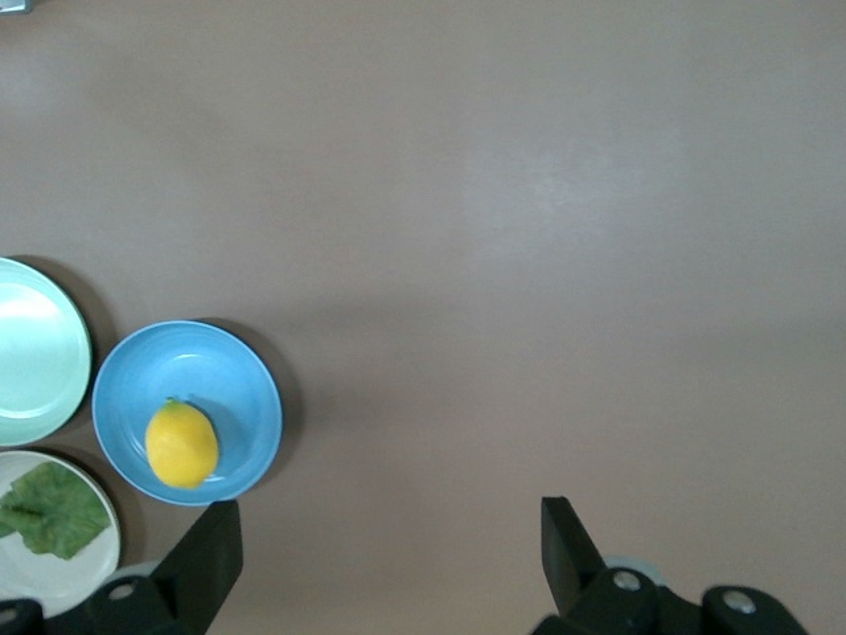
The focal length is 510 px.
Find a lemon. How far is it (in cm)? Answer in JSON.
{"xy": [181, 445], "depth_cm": 49.2}
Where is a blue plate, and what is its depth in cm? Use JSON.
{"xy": [198, 360], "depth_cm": 53.6}
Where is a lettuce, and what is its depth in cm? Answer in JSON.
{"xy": [53, 512], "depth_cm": 55.4}
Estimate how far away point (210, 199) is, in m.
0.520
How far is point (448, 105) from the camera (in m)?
0.502
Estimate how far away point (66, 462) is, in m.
0.540
